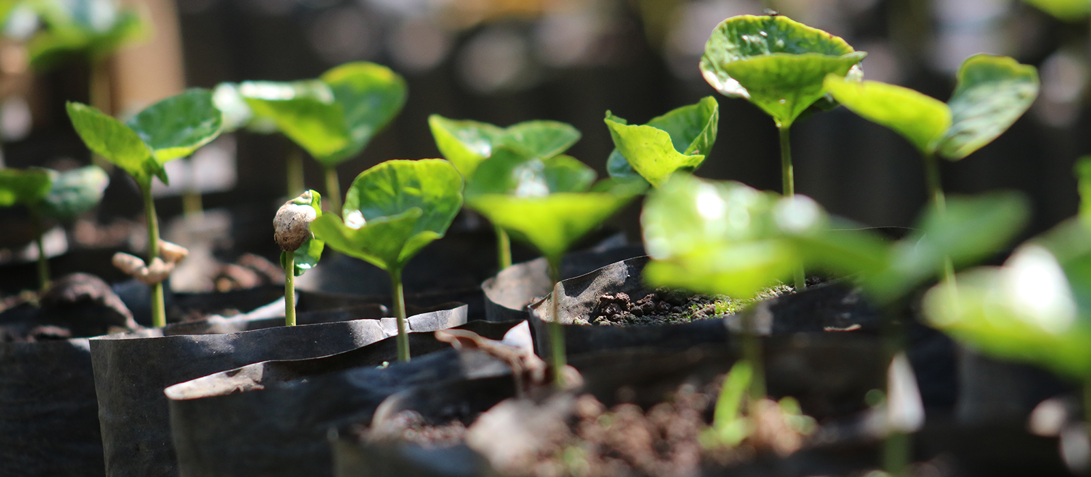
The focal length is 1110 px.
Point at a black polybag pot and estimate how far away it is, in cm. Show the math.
Location: (694, 332)
Endpoints: (530, 313), (877, 316)
Span in pixels = √((877 - 530)² + (316 - 313)²) = 347 px
True span ≈ 8.5 cm
Depth = focal length · true span / span in pixels = 1110 · 8.5 / 347 = 27.2 cm
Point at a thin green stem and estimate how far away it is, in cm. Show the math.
Location: (790, 187)
Endpoints: (781, 124), (801, 289)
Span in pixels = √((801 - 781)² + (289 - 124)²) = 166 px
True span ≈ 4.6 cm
Depth = focal length · true span / span in pixels = 1110 · 4.6 / 166 = 30.8 cm
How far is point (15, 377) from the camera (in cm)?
35.9
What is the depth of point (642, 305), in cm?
33.0
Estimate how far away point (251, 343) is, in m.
0.30
